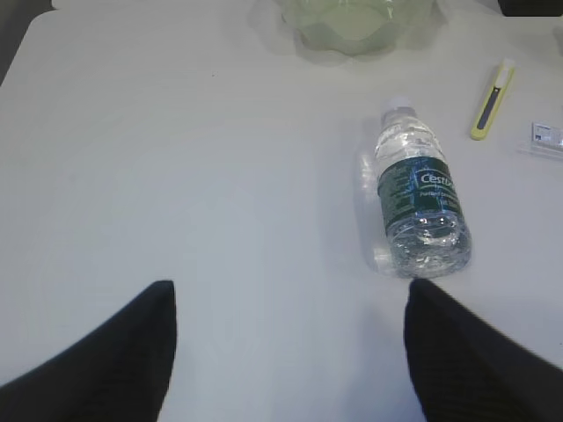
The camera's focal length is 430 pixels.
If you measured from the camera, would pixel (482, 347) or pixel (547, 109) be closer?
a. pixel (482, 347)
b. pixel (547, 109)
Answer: a.
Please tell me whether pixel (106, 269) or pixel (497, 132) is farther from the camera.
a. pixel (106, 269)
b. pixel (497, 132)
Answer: b.
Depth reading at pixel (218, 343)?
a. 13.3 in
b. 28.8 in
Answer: a.
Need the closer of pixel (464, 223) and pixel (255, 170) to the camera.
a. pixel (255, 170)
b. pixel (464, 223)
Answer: b.
